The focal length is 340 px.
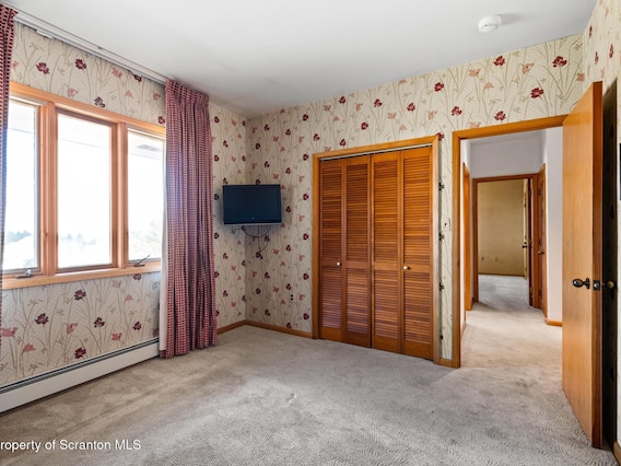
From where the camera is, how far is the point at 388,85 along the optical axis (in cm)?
335

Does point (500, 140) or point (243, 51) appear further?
point (500, 140)

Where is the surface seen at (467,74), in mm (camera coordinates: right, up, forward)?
(1347, 1360, 2967)

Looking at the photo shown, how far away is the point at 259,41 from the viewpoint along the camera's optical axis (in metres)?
2.55

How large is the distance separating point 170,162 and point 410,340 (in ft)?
9.28

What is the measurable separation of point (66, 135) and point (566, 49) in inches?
152

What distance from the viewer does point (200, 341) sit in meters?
3.35

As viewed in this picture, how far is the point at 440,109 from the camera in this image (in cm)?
310

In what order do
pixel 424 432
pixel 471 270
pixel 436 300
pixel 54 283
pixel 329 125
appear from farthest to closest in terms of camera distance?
pixel 471 270, pixel 329 125, pixel 436 300, pixel 54 283, pixel 424 432

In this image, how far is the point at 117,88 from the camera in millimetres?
2802

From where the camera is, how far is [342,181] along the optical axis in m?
3.64

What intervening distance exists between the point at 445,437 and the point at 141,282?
2651mm

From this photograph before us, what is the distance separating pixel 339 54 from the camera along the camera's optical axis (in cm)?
277

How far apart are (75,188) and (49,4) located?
1230mm

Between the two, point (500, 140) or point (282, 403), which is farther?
point (500, 140)

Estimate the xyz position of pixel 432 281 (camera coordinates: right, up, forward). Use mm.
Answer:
(1109, -445, 3135)

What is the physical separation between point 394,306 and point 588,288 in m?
1.66

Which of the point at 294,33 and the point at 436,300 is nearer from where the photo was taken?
the point at 294,33

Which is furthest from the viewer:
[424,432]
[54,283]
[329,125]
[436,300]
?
[329,125]

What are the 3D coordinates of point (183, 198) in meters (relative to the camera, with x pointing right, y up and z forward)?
(-1.23, 0.33, 3.21)

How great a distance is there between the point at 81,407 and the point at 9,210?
1414 millimetres

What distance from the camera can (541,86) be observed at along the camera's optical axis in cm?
270

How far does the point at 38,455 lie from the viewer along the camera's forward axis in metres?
1.74
